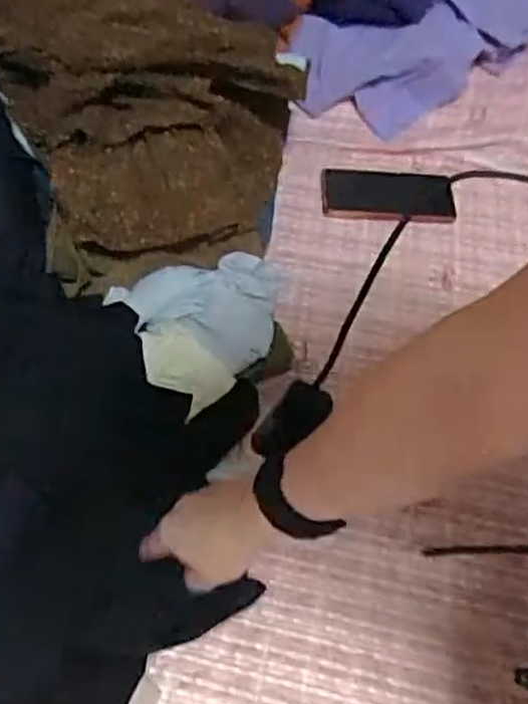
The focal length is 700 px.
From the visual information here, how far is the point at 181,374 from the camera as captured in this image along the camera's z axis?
681 mm

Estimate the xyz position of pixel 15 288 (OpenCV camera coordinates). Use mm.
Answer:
(-241, -61, 656)

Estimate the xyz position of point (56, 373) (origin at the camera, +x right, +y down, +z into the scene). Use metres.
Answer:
(-0.191, 0.019, 0.634)

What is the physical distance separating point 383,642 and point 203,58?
1.846 feet

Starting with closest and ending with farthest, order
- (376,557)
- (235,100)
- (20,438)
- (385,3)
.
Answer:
(20,438), (376,557), (235,100), (385,3)

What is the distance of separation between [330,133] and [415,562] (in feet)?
1.78

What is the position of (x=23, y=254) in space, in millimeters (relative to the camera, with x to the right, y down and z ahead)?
(-244, -99, 684)

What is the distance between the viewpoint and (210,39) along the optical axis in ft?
2.19

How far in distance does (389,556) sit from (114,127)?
0.48 m

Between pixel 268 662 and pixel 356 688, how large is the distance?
73 millimetres

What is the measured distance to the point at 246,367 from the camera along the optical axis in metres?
0.71

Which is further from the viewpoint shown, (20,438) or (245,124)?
(245,124)

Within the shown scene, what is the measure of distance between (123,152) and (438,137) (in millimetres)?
448

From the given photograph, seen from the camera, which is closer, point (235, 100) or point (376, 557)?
point (376, 557)

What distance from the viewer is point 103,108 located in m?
0.68

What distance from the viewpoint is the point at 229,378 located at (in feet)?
2.29

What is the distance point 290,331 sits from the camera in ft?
2.58

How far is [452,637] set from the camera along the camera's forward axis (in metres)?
0.65

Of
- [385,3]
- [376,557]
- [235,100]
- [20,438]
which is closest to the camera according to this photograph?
[20,438]

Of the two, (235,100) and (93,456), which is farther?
(235,100)

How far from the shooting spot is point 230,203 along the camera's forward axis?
746 mm

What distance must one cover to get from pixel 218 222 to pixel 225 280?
6.2 cm

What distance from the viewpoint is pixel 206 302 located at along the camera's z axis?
0.72 metres
